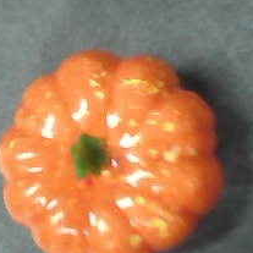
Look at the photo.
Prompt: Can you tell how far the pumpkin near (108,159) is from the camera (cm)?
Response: around 18.9 centimetres

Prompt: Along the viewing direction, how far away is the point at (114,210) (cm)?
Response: around 18.6 centimetres

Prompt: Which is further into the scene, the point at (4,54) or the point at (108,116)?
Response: the point at (4,54)

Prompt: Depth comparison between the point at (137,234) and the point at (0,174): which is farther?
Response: the point at (0,174)

